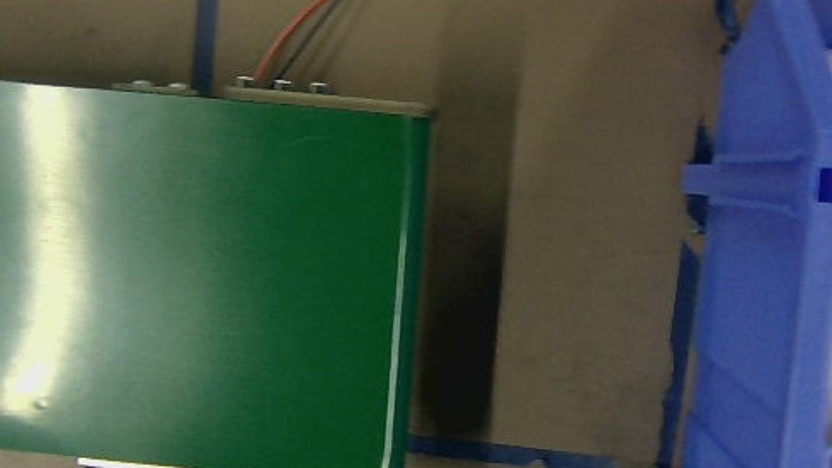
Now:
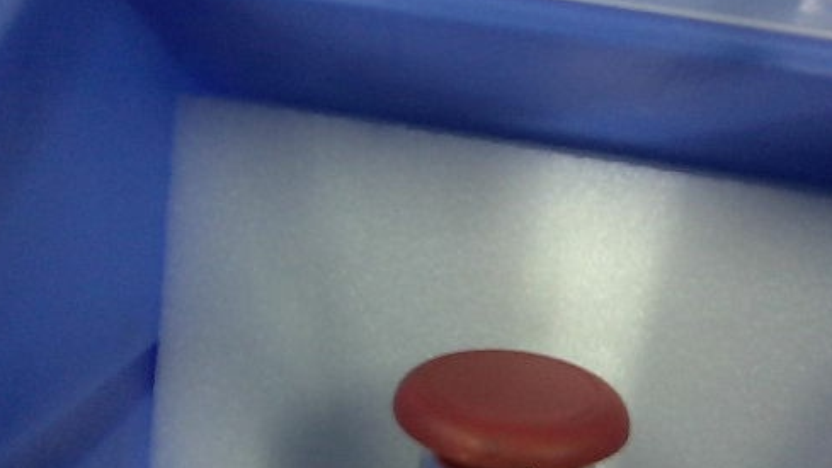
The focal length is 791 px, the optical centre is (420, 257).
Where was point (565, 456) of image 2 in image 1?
moved
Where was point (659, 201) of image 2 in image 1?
out of view
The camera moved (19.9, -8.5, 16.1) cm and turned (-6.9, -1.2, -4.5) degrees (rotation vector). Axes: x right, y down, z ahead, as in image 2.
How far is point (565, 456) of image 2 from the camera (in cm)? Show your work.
Match in image 1: it moved, so can't triangulate
Depth by eye ≈ 12.4 cm
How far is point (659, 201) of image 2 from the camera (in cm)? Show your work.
Match in image 1: out of view, so can't triangulate
Depth by eye ≈ 15.4 cm
